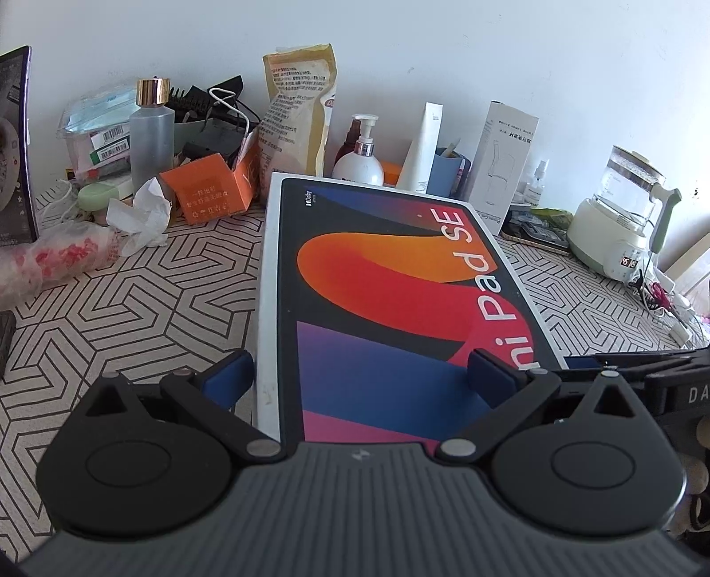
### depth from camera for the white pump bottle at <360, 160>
Depth: 44.8 cm.

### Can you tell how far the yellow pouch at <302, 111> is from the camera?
34.1 cm, roughly.

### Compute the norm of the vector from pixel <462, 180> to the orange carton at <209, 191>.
Close to 40.9 cm.

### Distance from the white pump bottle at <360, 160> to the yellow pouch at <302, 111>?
approx 12.8 cm

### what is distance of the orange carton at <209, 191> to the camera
Somewhere near 34.9 cm.

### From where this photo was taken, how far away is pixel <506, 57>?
46.2 cm or so.

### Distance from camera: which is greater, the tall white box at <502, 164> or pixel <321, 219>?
The tall white box at <502, 164> is deeper.

